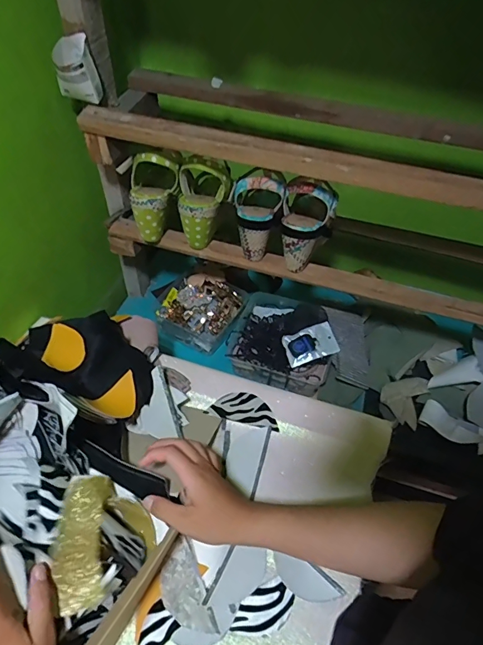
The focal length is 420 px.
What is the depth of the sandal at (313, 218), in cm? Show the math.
Endpoints: (315, 179), (296, 273)
Actual size ≈ 15.4 cm
Size in the image = sqrt((315 - 296)^2 + (273 - 179)^2) = 96 px
Distance = focal length * actual size / size in the image = 420 * 15.4 / 96 = 67.4 cm
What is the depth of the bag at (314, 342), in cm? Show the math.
Endpoints: (285, 353), (334, 336)
Actual size ≈ 10.2 cm
Size in the image = sqrt((334 - 285)^2 + (353 - 336)^2) = 52 px
Distance = focal length * actual size / size in the image = 420 * 10.2 / 52 = 82.4 cm
